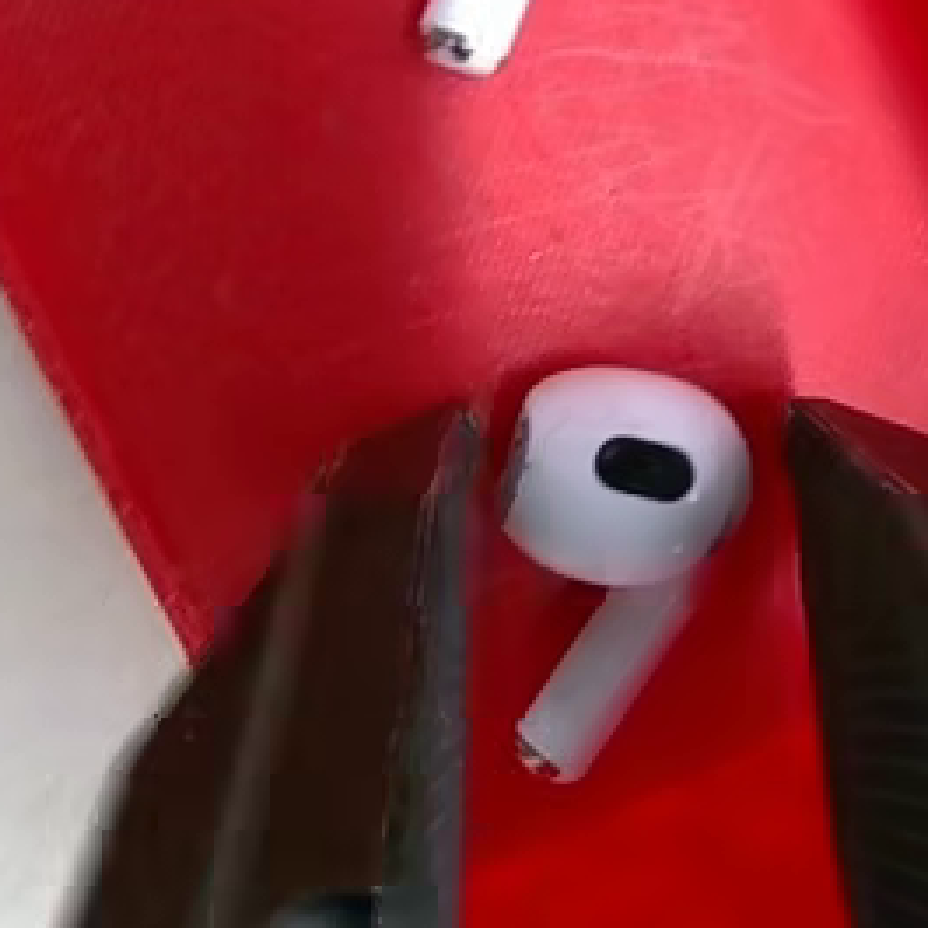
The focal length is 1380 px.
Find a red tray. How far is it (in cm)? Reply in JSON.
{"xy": [57, 12], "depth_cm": 9.9}
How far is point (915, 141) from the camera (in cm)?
11.0
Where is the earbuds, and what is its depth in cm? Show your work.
Pixel: (618, 485)
Edges: (626, 369), (626, 705)
Size in pixels = 705 - 369 = 336 px
True size: about 2.6 cm
Distance from the camera = focal length * true size / size in pixels = 1380 * 2.6 / 336 = 10.7 cm
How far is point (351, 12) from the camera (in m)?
0.101
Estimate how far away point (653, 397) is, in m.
0.102
